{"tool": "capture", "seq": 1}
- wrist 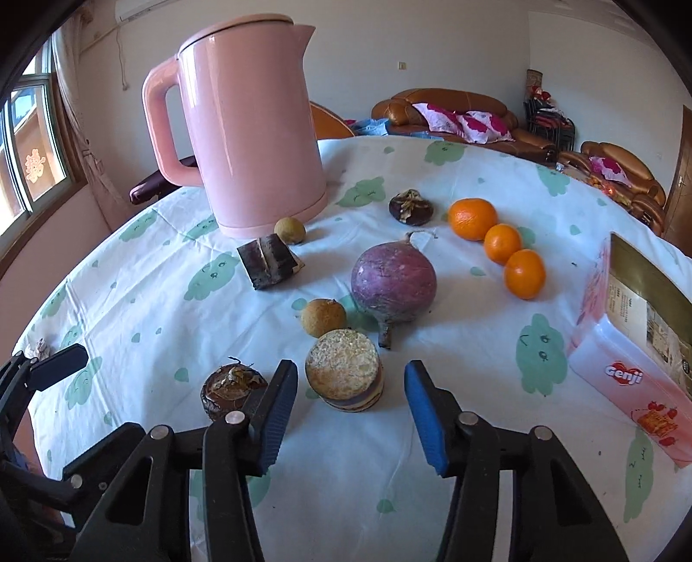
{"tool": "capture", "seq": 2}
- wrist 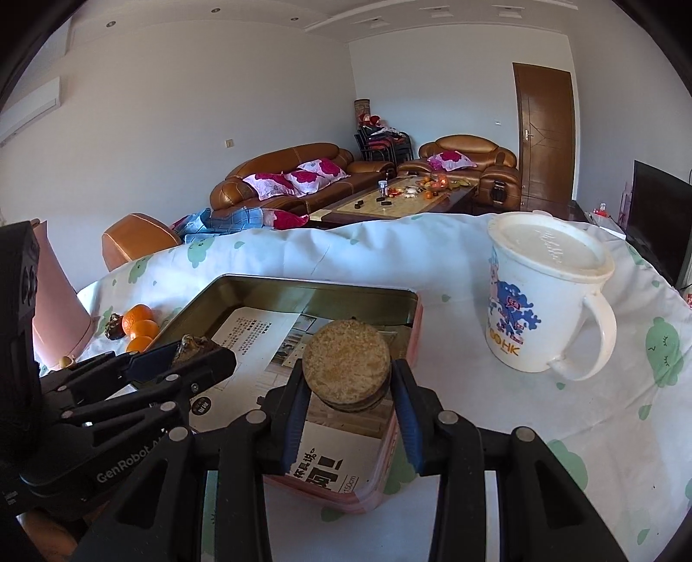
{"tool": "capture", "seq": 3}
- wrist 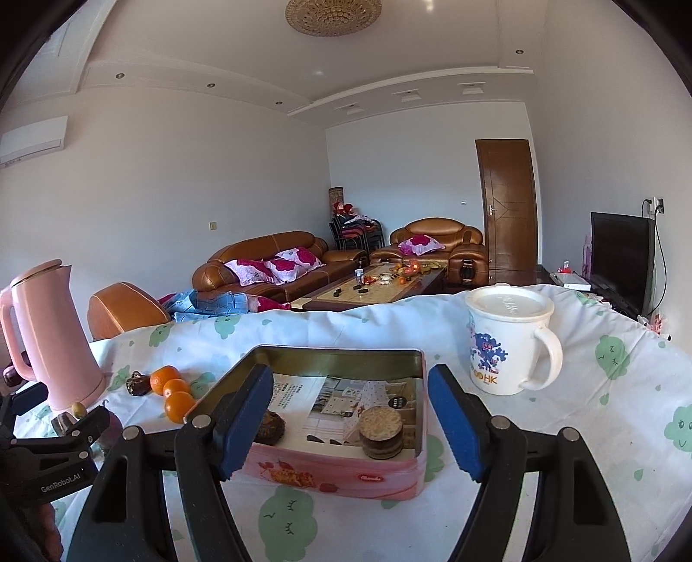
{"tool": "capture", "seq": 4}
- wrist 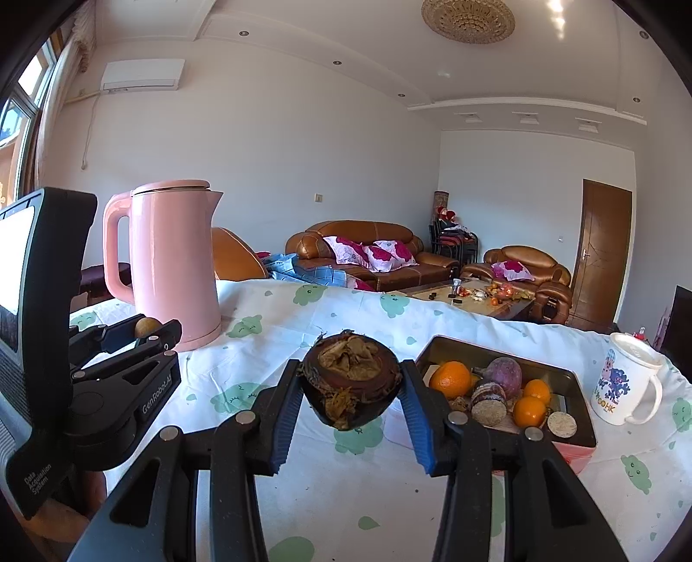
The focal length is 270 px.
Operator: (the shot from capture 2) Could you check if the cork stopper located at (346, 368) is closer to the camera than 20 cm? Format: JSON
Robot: {"estimate": true}
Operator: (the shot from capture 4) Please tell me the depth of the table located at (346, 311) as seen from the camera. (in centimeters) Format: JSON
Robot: {"estimate_cm": 39.5}
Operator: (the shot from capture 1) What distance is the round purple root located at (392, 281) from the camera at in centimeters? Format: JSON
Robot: {"estimate_cm": 14.0}
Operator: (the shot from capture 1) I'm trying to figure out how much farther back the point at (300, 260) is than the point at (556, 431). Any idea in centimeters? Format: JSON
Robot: {"estimate_cm": 12.1}
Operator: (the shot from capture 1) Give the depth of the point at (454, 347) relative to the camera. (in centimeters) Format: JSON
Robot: {"estimate_cm": 15.2}
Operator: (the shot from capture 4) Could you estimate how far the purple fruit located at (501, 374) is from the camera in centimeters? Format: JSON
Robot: {"estimate_cm": 24.5}
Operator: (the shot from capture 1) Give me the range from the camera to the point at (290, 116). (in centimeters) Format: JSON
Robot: {"estimate_cm": 20.2}
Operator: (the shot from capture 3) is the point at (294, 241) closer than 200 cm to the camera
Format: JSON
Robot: {"estimate": false}
